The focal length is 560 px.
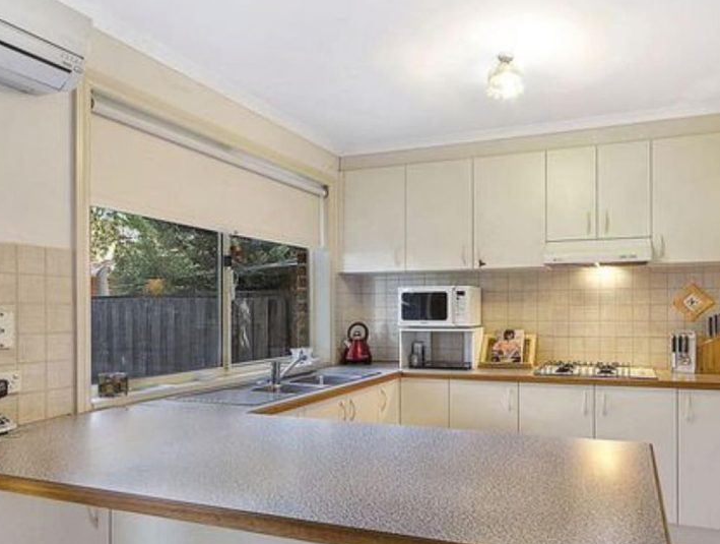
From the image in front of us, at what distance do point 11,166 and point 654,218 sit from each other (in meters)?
2.90

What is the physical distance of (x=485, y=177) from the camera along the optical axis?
3.38 m

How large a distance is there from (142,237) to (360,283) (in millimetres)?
1690

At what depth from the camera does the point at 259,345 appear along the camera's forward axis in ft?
10.9

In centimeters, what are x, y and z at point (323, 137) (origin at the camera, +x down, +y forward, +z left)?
(-83, 356, 22)

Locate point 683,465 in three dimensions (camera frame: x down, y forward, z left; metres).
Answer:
(0.97, 2.66, -1.63)

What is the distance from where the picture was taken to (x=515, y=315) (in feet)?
11.7

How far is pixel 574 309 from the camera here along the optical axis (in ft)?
11.1

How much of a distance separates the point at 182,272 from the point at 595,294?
7.73 feet

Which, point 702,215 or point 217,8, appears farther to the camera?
point 702,215

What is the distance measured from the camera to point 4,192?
1895 millimetres

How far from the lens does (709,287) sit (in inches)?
121

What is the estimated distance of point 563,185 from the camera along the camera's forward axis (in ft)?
10.4

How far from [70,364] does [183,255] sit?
34.1 inches

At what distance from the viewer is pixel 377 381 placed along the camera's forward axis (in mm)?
3077

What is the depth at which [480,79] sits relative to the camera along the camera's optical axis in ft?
8.51

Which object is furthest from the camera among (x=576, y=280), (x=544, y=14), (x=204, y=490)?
(x=576, y=280)

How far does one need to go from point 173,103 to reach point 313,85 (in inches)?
25.6

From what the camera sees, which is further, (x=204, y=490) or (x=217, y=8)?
(x=217, y=8)

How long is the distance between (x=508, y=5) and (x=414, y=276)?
2.10 metres

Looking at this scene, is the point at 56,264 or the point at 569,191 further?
the point at 569,191

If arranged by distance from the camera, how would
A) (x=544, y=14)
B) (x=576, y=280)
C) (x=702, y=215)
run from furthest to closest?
1. (x=576, y=280)
2. (x=702, y=215)
3. (x=544, y=14)

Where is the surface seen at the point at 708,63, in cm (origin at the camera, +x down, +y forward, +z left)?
(-91, 235, -152)
